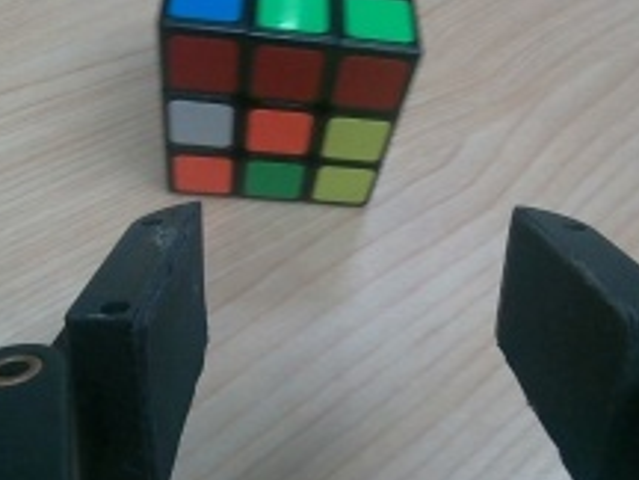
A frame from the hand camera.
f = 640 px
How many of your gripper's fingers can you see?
Two fingers
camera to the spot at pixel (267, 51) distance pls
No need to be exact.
134 mm.
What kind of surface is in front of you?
It is a light surface with a wood-grain pattern.
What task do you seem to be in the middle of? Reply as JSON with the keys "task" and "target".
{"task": "reaching to grasp an object", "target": "puzzle cube"}
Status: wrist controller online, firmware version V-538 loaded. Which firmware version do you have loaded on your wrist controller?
My wrist controller has firmware version V-538 loaded.
